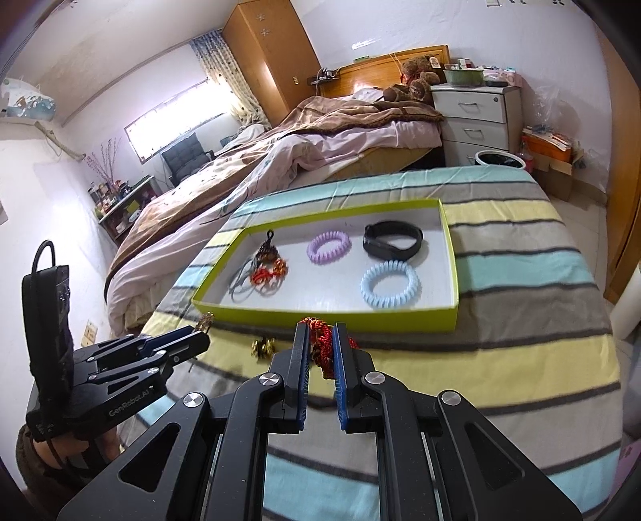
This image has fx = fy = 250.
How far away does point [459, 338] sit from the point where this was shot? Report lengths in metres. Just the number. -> 0.163
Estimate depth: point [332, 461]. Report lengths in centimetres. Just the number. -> 13.0
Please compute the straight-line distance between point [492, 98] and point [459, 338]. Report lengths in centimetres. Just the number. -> 113.4
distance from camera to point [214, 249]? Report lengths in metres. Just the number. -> 0.417
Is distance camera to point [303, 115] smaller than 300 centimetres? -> Yes.
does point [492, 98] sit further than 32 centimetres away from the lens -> Yes.
